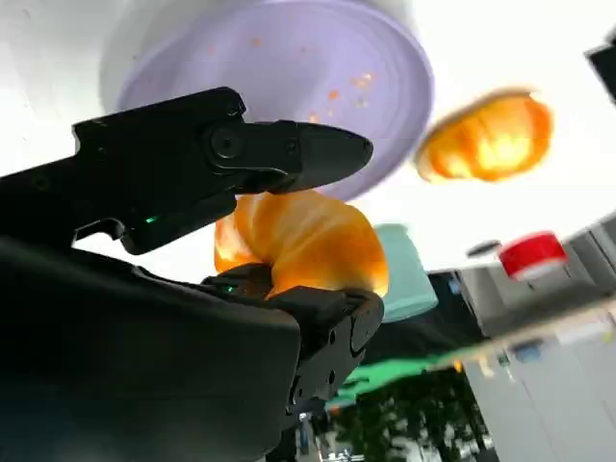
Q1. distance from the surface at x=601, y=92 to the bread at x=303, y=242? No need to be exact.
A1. Straight line: 334mm.

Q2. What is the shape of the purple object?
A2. The purple object is round, appearing as an oval from this angle.

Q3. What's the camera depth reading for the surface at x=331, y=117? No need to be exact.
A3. Approximately 259mm.

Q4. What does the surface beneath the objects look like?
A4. The objects are on a white surface.

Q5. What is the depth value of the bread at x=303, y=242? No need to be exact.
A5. I'd estimate 137mm.

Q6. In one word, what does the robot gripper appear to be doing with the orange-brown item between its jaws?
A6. Grasping

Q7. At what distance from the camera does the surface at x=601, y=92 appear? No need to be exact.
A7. Approximately 319mm.

